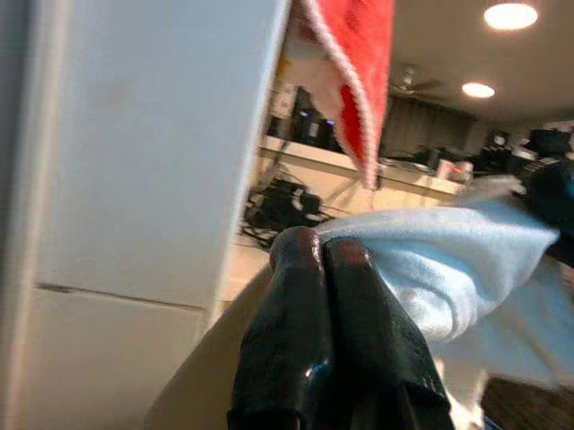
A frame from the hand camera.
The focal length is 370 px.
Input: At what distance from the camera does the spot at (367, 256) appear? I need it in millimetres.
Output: 85
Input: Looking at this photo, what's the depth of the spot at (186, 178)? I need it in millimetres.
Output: 257
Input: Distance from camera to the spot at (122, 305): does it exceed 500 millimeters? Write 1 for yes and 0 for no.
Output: 0
